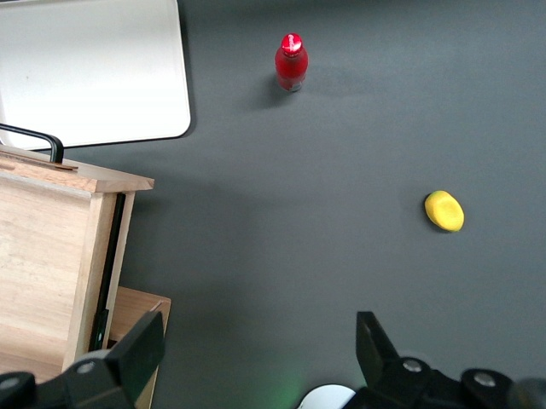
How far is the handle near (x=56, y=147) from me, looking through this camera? ~0.390m
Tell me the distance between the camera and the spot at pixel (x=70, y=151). ~0.642m
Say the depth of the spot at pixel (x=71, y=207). ~0.443m
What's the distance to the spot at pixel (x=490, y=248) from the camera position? ~0.654m
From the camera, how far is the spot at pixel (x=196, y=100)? ~0.627m
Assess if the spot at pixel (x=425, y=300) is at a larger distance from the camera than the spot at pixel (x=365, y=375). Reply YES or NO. YES
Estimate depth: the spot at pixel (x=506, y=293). ~0.666m
